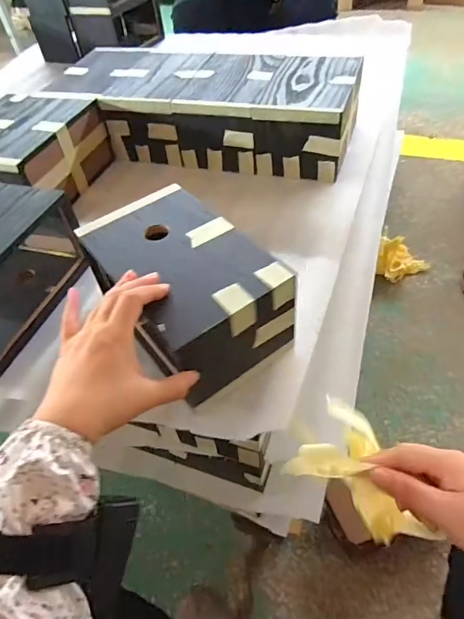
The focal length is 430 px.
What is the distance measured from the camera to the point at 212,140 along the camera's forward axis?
0.69 metres

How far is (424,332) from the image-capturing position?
1137 mm

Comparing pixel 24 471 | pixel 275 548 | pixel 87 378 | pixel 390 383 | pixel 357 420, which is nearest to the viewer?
pixel 24 471

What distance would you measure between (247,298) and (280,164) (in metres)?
0.39

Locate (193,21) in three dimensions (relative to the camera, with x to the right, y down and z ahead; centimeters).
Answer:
(-15.1, -111.6, 165.6)

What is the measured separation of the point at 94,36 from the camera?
1123 mm

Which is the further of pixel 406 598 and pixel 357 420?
pixel 406 598

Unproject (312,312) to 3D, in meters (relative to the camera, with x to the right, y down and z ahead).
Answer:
(0.096, 0.003, 0.508)

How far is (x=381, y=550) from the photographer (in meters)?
0.75

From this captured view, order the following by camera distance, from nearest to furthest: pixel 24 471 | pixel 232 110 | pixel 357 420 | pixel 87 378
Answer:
pixel 24 471, pixel 87 378, pixel 357 420, pixel 232 110

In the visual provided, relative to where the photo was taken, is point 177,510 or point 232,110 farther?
point 177,510

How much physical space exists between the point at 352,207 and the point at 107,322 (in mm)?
421

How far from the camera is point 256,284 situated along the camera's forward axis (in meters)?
0.39

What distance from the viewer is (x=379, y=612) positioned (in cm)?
70.6

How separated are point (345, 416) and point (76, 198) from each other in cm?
56.3

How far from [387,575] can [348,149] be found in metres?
0.73

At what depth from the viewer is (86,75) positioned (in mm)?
800

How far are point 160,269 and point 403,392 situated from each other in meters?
0.87

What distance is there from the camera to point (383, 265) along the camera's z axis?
116.2 centimetres

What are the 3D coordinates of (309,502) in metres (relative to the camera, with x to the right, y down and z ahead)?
(0.105, 0.263, 0.585)

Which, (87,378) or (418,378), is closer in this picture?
(87,378)

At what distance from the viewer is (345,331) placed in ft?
1.99

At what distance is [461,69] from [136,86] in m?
1.98
